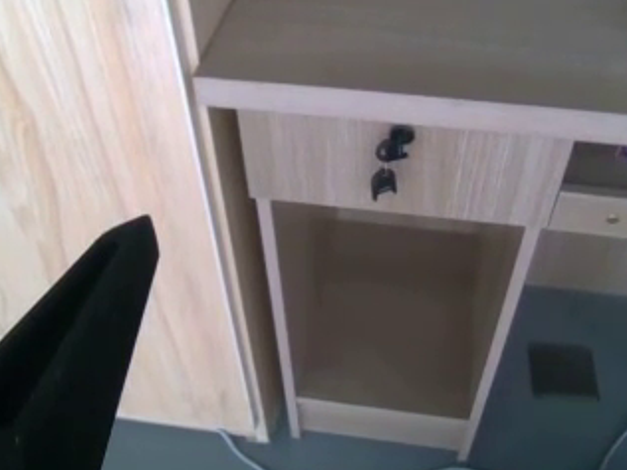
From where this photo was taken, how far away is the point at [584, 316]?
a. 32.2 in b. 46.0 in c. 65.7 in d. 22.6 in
b

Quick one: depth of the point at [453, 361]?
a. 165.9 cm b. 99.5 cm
b

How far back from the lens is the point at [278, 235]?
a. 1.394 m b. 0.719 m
b

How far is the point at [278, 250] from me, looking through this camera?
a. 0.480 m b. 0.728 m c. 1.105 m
b

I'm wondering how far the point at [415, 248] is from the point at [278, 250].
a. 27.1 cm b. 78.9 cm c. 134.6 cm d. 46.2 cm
d

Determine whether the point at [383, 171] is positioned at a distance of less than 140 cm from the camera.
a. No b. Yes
b

